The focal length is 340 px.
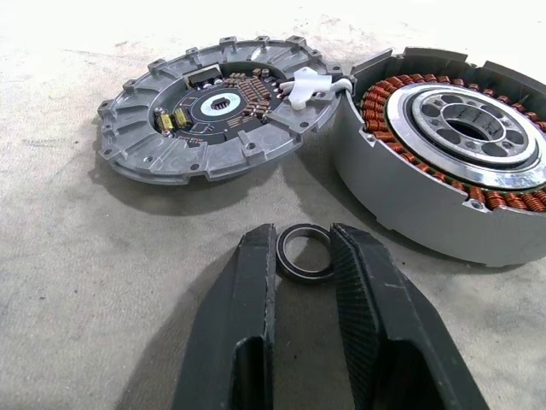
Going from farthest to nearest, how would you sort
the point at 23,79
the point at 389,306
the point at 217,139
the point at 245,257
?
the point at 23,79 → the point at 217,139 → the point at 245,257 → the point at 389,306

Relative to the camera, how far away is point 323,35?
8.21 inches

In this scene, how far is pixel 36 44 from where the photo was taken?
168mm

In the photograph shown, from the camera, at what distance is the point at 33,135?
12.6 cm

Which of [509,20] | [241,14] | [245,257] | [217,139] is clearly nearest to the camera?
[245,257]

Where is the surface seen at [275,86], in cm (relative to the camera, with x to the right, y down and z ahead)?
(0.0, -4.6, 13.1)

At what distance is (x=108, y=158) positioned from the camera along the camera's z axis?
0.348ft

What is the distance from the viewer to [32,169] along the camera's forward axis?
115mm

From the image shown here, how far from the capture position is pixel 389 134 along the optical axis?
0.111 metres

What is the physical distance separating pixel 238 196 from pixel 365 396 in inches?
2.79

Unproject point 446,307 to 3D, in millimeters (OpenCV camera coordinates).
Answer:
(48, 29, 94)

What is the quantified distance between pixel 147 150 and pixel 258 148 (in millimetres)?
39

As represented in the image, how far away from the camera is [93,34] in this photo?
7.09 inches

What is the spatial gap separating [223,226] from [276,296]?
0.093 ft

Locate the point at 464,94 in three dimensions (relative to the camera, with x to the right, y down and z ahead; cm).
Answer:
(7.2, -4.3, 12.7)

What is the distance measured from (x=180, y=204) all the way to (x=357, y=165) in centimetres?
5.8

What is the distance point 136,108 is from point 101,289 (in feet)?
0.231

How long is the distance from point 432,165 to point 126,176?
0.308 feet

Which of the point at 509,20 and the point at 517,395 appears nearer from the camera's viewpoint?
the point at 517,395

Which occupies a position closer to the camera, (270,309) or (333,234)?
(270,309)

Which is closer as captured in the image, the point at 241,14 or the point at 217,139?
the point at 217,139

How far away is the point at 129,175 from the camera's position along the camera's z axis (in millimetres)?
103

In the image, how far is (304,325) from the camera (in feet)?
0.286
